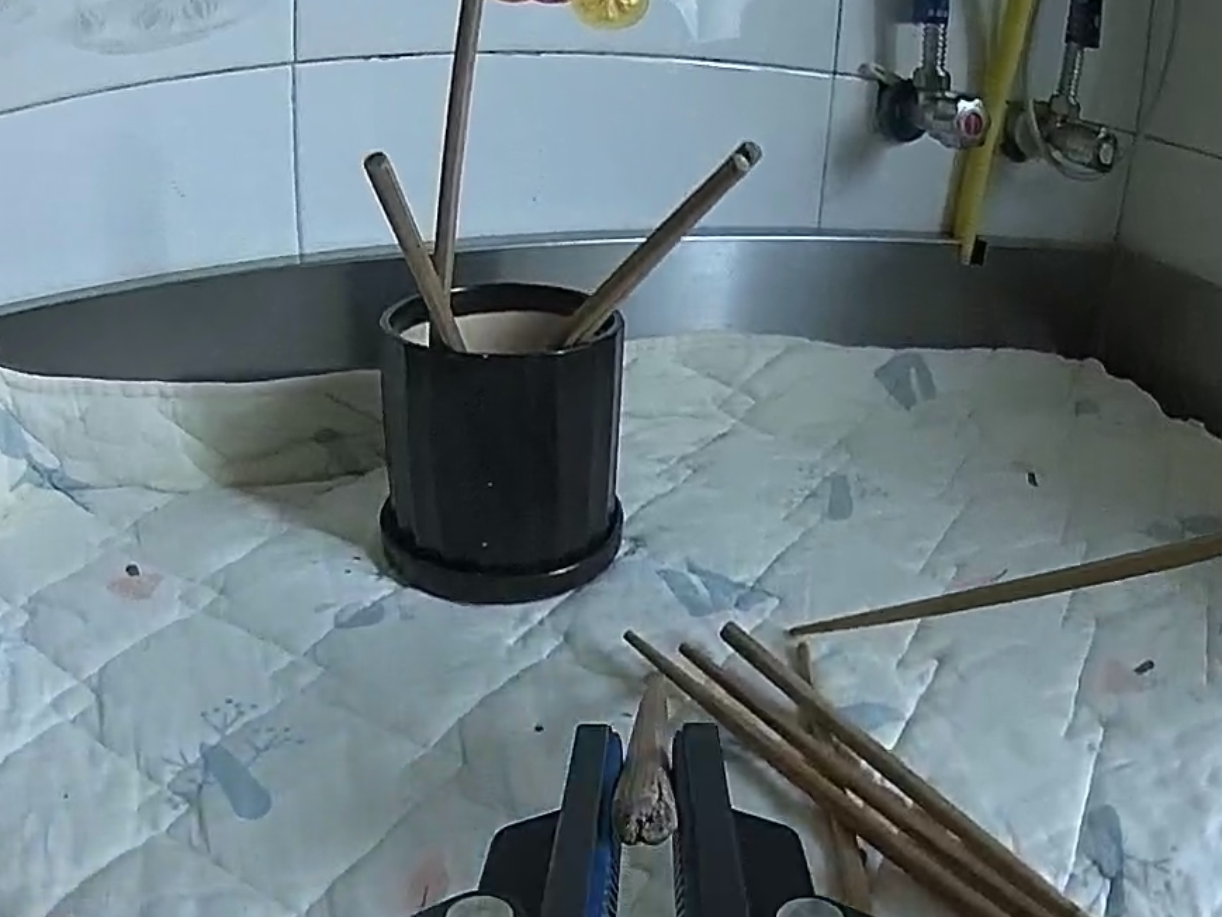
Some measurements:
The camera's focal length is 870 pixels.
From the camera's own point of view, is the white quilted cloth at x=156, y=722 toward its left or right?

Left

If the arm swaps the places of the chopstick at x=741, y=156 and the black utensil cup at x=508, y=429, which way does the black utensil cup at x=508, y=429 travel in the image, right or left?

Right

If the chopstick at x=741, y=156 started tipping sideways toward the black utensil cup at x=508, y=429, which side of the chopstick at x=741, y=156, left or right as the camera sees it, would need a brace?

Left

